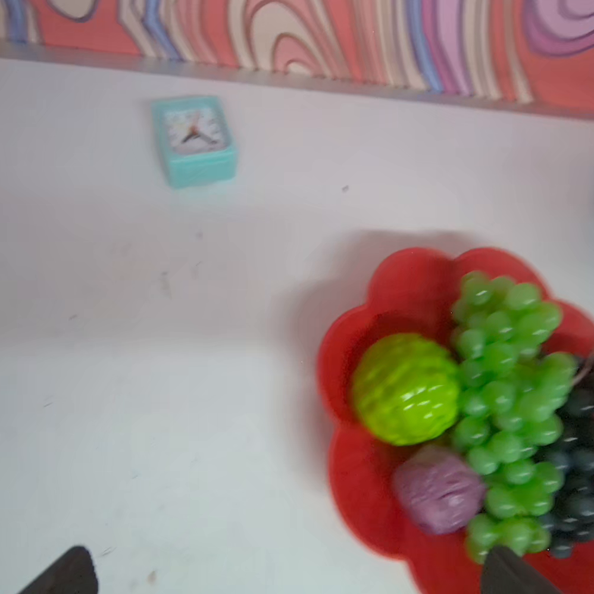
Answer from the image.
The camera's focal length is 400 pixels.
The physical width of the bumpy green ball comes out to 7.2 centimetres.
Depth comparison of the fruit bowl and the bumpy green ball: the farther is the fruit bowl.
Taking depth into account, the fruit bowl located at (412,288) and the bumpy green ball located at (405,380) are 9.1 centimetres apart.
